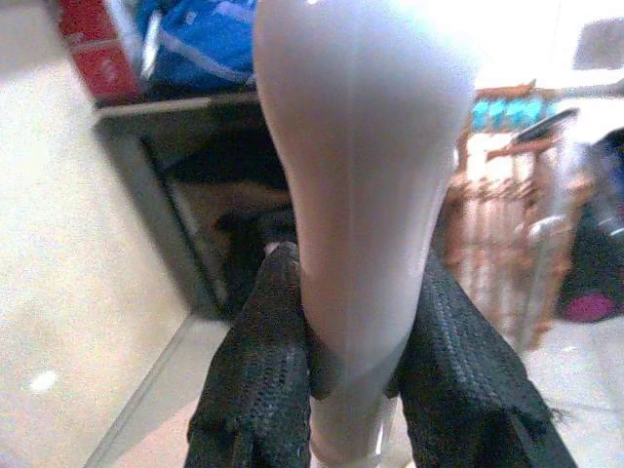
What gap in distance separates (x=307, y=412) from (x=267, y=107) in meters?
0.049

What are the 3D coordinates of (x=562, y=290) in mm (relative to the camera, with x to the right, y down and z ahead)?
(605, 134, 962)

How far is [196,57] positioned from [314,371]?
2.669ft

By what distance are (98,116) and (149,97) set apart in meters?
0.137

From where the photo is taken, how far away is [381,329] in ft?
0.207

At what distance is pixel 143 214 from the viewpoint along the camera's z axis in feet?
3.387

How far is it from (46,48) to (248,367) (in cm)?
107.0

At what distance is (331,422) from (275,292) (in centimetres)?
3.3

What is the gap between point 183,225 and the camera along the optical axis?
3.438ft

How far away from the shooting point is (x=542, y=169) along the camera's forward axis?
798 millimetres

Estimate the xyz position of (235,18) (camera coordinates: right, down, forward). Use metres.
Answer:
(-0.153, -0.416, 0.749)

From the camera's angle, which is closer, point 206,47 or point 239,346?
point 239,346

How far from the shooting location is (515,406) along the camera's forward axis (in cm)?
5.5

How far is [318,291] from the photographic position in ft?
0.205

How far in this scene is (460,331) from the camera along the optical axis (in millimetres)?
62

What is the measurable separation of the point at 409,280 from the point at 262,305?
0.083 ft

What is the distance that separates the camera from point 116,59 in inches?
32.75

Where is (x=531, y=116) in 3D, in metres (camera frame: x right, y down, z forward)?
(0.535, -0.295, 0.969)

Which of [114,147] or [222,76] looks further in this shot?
[114,147]

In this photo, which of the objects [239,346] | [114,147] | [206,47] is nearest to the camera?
[239,346]

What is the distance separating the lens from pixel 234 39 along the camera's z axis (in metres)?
0.762

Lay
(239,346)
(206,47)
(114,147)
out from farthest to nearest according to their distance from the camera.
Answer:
(114,147)
(206,47)
(239,346)

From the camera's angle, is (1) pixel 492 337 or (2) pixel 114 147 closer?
(1) pixel 492 337
